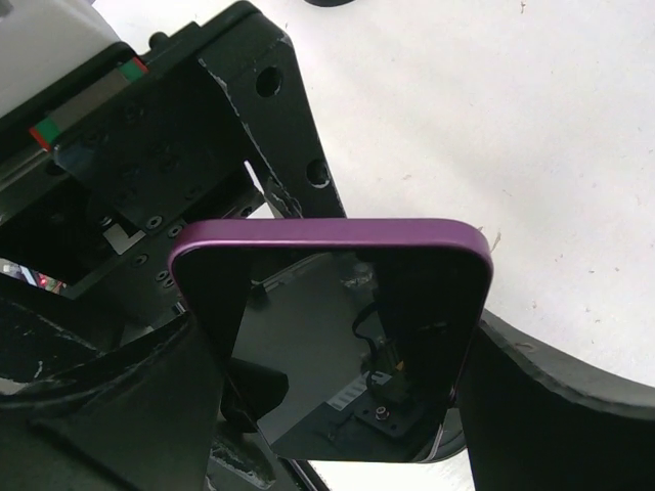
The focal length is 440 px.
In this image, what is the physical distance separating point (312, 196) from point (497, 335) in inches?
2.44

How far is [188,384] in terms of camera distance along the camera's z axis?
0.101 meters

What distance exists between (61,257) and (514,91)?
14.32 inches

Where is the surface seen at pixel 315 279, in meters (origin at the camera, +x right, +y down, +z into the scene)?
(-0.003, 0.008, 0.103)

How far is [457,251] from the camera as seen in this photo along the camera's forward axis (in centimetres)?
9.2

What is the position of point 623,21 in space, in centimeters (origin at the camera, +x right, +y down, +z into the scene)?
(24.3, -18.4, 34.8)

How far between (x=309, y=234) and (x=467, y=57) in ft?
1.191

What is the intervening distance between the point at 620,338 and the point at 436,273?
277mm

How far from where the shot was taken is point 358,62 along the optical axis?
43.1cm

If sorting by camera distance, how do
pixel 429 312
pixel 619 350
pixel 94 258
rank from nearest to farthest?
pixel 429 312 → pixel 94 258 → pixel 619 350

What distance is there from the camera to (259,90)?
10.4cm

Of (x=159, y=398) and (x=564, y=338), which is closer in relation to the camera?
(x=159, y=398)

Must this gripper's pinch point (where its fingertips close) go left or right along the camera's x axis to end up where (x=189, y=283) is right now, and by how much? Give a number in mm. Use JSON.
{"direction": "left", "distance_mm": 35}

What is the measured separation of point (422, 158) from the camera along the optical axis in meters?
0.383

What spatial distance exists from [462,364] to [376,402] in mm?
33

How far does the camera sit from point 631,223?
0.313 meters

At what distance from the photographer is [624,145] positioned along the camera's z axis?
326 millimetres

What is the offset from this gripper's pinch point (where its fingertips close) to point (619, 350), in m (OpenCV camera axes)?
(0.202, 0.057, 0.147)

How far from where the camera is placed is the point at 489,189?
1.167 feet

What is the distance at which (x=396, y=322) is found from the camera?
0.365 ft

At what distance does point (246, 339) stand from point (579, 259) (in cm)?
29.0

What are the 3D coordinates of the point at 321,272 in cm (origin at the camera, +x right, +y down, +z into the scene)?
(-0.2, 0.6, 10.1)

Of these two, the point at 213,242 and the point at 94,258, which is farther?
the point at 94,258

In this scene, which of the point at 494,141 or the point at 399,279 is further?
the point at 494,141

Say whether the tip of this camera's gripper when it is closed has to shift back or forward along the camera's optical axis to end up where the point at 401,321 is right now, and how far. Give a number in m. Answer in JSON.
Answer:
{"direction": "back", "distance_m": 0.039}

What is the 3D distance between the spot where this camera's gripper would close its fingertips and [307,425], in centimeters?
4.6

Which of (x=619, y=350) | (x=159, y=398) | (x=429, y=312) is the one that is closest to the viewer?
(x=159, y=398)
